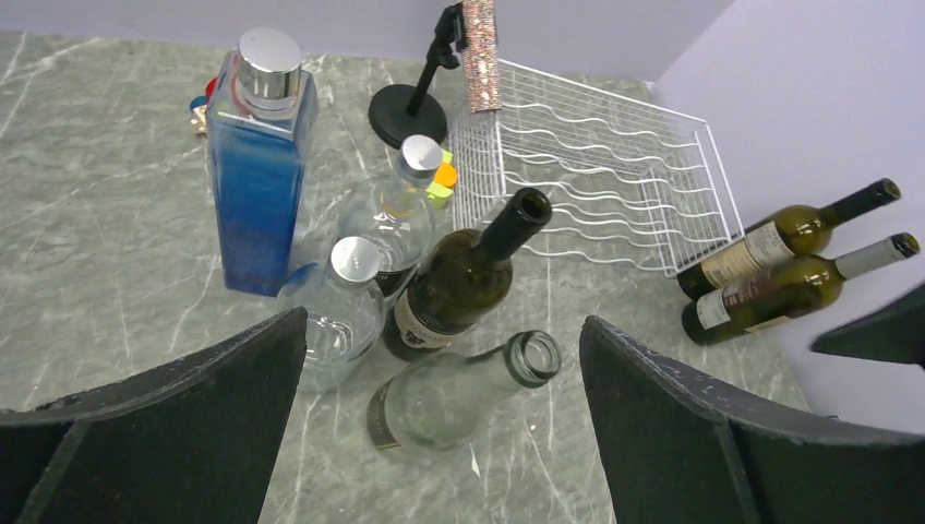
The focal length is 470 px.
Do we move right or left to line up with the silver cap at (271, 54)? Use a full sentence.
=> Relative to the end effector, the silver cap at (271, 54) falls on the left.
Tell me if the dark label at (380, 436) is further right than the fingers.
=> No
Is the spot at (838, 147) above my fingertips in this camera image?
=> Yes.
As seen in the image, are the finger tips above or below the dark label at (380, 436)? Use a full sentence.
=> The finger tips appear above the dark label at (380, 436) in the image.
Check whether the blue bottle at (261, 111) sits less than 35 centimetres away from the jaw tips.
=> Yes
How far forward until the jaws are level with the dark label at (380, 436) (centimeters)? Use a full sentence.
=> The gripper's remaining advance to be level with the dark label at (380, 436) is 6.8 centimetres.
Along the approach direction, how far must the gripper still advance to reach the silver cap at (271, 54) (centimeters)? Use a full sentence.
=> Projected onto the approach axis, the distance from the fingertips to the silver cap at (271, 54) comes to 17.3 centimetres.
